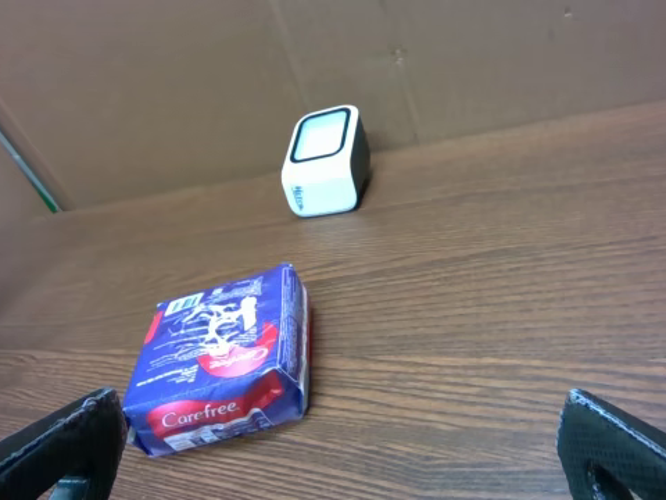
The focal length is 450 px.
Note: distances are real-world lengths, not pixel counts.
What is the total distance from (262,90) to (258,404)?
0.510m

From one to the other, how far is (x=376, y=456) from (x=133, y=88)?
0.712 m

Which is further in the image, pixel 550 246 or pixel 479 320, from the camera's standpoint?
pixel 550 246

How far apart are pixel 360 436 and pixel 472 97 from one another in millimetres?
457

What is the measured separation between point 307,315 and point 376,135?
1.204 ft

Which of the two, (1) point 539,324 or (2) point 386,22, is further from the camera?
(2) point 386,22

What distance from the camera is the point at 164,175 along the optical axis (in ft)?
2.771

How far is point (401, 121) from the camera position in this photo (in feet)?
2.050

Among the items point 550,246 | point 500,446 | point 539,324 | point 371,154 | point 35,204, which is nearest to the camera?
point 500,446

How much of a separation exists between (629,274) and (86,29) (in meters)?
0.802

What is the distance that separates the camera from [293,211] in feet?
1.829

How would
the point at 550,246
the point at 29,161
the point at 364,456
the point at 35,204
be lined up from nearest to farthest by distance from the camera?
the point at 364,456 < the point at 550,246 < the point at 29,161 < the point at 35,204

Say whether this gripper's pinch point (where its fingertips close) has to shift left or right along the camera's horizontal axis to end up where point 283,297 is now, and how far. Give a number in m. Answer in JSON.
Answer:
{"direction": "left", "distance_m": 0.037}

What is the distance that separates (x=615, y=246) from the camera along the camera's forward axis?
344mm

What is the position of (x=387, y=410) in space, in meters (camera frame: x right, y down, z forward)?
(0.036, 0.105, 0.294)

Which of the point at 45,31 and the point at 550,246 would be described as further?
the point at 45,31

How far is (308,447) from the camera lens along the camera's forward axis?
0.951 ft

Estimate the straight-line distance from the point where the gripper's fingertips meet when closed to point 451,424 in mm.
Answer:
202

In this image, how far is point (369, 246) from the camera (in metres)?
0.460

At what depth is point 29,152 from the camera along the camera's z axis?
3.088 feet

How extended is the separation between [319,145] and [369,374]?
12.08 inches

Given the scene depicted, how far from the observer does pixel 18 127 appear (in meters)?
0.907

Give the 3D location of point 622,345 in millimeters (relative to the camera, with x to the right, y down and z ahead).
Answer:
(179, 59, 274)

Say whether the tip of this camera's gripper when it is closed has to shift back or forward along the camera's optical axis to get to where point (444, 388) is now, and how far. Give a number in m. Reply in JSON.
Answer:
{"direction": "forward", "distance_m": 0.197}

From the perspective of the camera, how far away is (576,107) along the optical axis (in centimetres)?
54.1

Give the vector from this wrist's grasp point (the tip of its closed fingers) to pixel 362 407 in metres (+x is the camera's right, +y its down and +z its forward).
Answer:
(0.019, 0.071, 0.206)

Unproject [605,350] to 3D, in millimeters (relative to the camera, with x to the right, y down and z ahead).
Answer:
(169, 62, 274)
